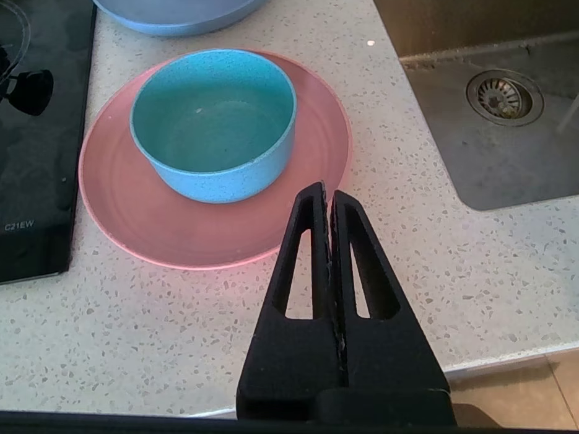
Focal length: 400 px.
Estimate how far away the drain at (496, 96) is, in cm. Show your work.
True size ≈ 10.5 cm
Opposite edges: (466, 93), (543, 101)
Apparent size = √((543 - 466)² + (101 - 93)²) = 77 px
Distance from the camera = focal length × true size / apparent size = 400 × 10.5 / 77 = 54.5 cm
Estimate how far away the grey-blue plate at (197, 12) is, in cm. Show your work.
True size ≈ 11.7 cm
Opposite edges: (104, 12), (251, 12)
Apparent size = 251 - 104 = 147 px
Distance from the camera = focal length × true size / apparent size = 400 × 11.7 / 147 = 31.8 cm
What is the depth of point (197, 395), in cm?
20.8
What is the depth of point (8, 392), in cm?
21.1
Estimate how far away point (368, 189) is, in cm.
26.5
